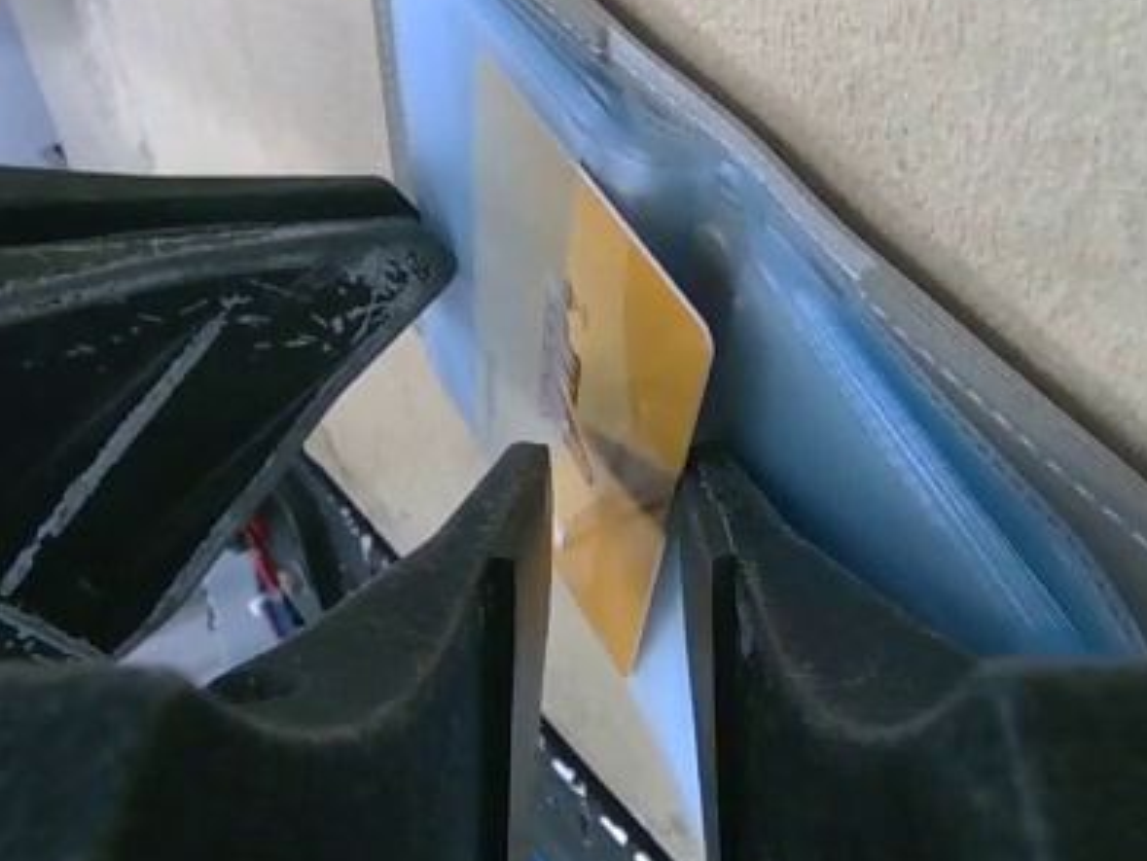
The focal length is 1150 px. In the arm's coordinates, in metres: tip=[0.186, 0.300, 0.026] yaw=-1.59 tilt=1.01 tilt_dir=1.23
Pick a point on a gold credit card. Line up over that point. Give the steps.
Gold credit card: at (567, 281)
Going straight down, the gripper lands at: (624, 460)
Error right in the image ≈ -0.012 m
Error up in the image ≈ 0.022 m
Image right, in the arm's axes = (cos(yaw), sin(yaw)) = (cos(-1.59), sin(-1.59)) = (-0.019, -1.000)
Image up, in the arm's axes = (-sin(yaw), cos(yaw)) = (1.000, -0.019)
Move = error right × image right + error up × image up = -0.012 × (-0.019, -1.000) + 0.022 × (1.000, -0.019) = (0.022, 0.012) m
Goal = tip + move = (0.186, 0.300) + (0.022, 0.012) = (0.208, 0.312) m
Distance to move = √(0.022² + 0.012²) = 0.025 m
Lined up before the move (within 0.02 m)? 0.025 ≥ 0.02, so no
